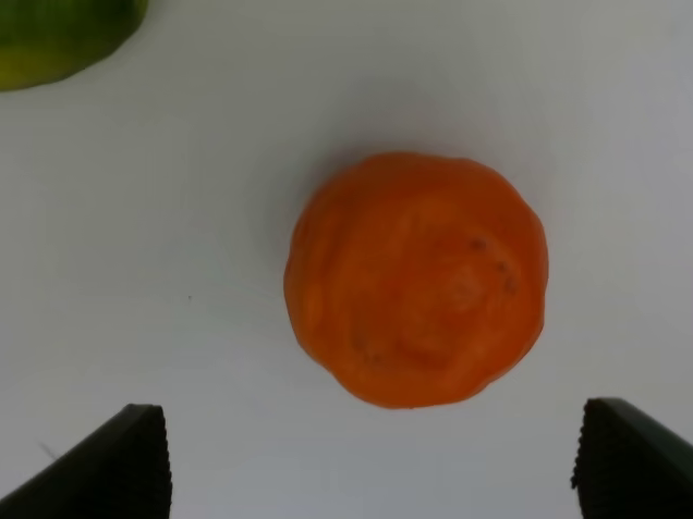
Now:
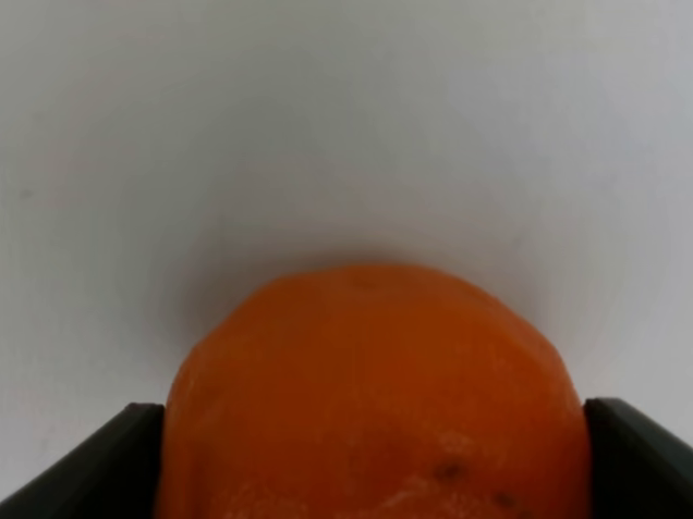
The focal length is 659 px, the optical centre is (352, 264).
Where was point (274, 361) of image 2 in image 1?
[390, 176]
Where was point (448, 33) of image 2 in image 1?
[511, 37]
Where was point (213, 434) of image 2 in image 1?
[351, 204]
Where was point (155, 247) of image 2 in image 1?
[306, 121]
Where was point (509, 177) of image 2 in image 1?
[524, 132]
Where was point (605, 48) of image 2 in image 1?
[594, 69]
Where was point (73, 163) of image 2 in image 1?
[277, 56]
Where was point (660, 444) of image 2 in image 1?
on the gripper
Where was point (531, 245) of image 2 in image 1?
[527, 178]
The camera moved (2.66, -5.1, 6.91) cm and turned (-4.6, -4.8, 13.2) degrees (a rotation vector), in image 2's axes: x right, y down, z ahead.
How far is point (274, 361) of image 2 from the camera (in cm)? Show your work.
Same point in image 1: (390, 176)
Lens distortion: small
With the camera's turn undone = (390, 176) rotated by (4.6, 4.8, -13.2) degrees = (418, 108)
Parallax in y = 108 - 361 = -253 px
Pixels from centre = 108 - 264 = -156 px
Depth = (focal length * move down - pixels from centre * move ahead) / parallax = (659 * (-5.1) - (-156) * 6.91) / (-253) = (-3360.9 - (-1077.96)) / (-253) = -2282.94 / (-253) = 9.0 cm
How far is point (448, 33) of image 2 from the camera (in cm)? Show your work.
Same point in image 1: (511, 37)
Lens distortion: small
With the camera's turn undone = (511, 37) rotated by (4.6, 4.8, -13.2) degrees = (511, -68)
Parallax in y = -68 - 33 = -101 px
Pixels from centre = -68 - 264 = -332 px
Depth = (focal length * move down - pixels from centre * move ahead) / parallax = (659 * (-5.1) - (-332) * 6.91) / (-101) = (-3360.9 - (-2294.12)) / (-101) = -1066.78 / (-101) = 10.6 cm
